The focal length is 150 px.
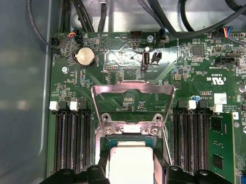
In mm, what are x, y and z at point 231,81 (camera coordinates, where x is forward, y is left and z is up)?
(162, -118, 13)

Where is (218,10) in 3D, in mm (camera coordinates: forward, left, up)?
(183, -117, 101)

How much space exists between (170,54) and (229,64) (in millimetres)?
64

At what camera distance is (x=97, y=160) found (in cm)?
15.8

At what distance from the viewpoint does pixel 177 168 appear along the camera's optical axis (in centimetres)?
10.4

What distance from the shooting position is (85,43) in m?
0.17

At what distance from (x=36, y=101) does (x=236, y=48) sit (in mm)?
217

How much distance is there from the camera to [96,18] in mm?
192

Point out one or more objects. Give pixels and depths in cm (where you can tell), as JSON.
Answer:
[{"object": "cover", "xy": [133, 88]}, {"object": "cpu", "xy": [130, 162], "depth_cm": 14.9}]

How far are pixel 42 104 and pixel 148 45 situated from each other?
0.427ft

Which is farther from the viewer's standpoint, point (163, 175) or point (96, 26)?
point (96, 26)

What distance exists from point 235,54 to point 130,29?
0.395 ft

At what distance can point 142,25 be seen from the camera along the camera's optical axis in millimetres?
186

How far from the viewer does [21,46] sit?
0.13 meters

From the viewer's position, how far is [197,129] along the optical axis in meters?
0.15

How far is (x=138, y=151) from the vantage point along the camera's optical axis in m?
0.15

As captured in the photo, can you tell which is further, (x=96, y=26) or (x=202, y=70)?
(x=96, y=26)
